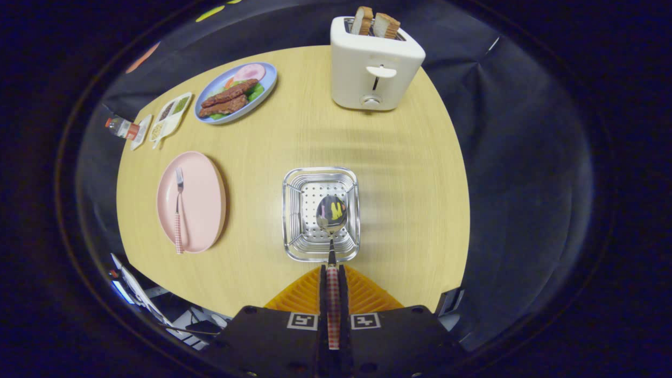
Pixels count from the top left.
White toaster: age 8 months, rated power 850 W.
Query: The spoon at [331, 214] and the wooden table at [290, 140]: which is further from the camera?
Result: The wooden table
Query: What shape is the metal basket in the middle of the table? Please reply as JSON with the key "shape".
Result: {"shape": "rectangular with rounded corners"}
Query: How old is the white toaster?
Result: The white toaster is 8 months old.
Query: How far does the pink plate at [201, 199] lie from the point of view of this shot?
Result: Around 0.256 m
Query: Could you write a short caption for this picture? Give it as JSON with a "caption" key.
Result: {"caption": "A gripper holds a spoon over a metal basket on a table set with food and a toaster"}
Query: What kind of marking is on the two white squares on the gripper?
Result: Black blocky marker patterns
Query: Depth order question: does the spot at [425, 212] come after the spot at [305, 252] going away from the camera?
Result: Yep
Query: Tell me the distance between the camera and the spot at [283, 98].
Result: Around 0.299 m
